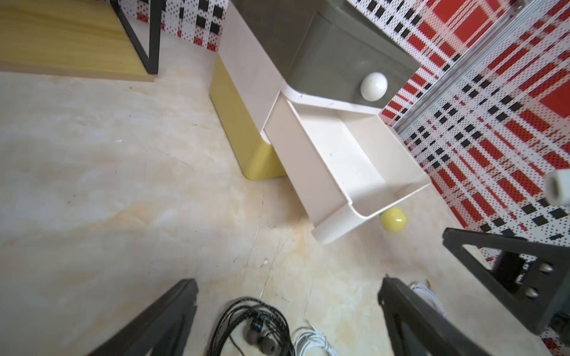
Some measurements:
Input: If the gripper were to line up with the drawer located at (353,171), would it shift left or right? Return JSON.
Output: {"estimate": "right"}
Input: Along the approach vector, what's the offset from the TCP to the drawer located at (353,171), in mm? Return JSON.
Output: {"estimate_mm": 210}
